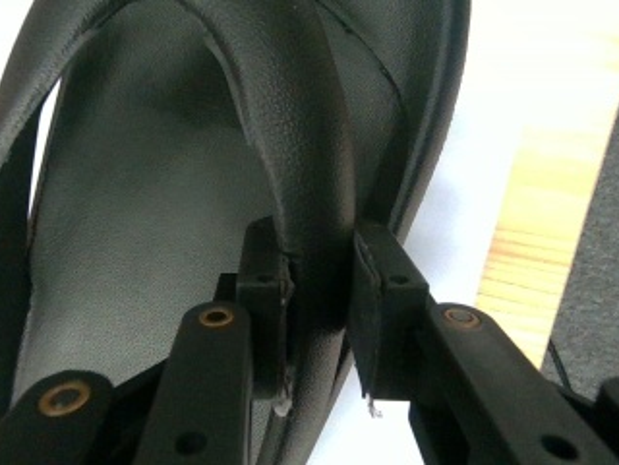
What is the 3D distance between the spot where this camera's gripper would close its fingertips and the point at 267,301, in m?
0.035

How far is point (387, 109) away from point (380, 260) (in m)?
0.074

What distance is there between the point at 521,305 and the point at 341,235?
0.139 m

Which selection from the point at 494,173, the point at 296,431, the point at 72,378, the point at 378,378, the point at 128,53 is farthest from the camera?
the point at 494,173

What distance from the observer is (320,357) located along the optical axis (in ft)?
0.330

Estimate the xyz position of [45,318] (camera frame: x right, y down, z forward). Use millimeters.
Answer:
(-109, 36, 163)

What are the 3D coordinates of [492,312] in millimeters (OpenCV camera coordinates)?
(82, 36, 198)

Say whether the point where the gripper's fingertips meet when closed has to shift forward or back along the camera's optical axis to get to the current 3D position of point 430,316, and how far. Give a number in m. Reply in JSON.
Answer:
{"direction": "back", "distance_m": 0.036}

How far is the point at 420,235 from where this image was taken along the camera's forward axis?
0.590ft

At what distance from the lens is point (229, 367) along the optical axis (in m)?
0.061

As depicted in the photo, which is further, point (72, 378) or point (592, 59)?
point (592, 59)

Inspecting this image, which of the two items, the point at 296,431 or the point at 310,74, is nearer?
the point at 310,74

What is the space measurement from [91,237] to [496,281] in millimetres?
176

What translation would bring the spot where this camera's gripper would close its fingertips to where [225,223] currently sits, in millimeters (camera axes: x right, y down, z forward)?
(-31, -10, 46)

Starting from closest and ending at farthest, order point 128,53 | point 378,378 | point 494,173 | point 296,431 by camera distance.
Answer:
1. point 378,378
2. point 296,431
3. point 128,53
4. point 494,173

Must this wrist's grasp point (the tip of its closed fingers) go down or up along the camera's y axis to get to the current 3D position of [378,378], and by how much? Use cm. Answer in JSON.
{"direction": "down", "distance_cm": 2.2}

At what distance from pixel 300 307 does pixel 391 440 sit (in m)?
0.126

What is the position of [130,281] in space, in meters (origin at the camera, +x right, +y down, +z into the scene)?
(-0.071, 0.020, 0.161)

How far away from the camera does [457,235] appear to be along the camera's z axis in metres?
0.180

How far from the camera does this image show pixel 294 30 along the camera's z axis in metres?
0.083

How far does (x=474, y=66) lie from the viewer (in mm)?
174

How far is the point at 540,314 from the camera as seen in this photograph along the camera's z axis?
199 millimetres

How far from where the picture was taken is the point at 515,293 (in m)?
0.197

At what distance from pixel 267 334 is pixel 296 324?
1.4 centimetres

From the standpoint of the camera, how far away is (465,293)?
0.182m

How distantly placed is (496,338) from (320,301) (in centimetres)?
3.7
